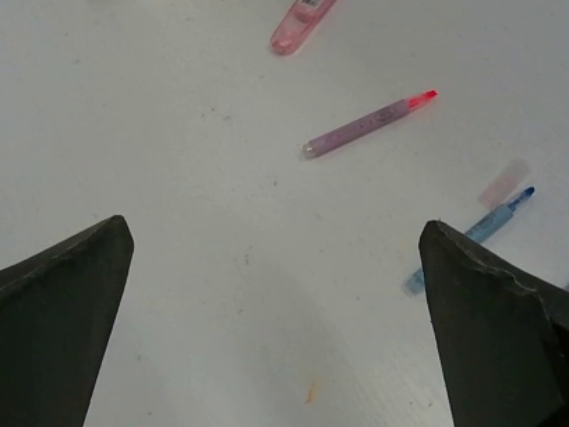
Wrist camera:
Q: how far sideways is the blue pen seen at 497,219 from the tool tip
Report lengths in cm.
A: 13.1 to the right
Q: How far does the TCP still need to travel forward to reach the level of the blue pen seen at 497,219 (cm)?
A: 11.3
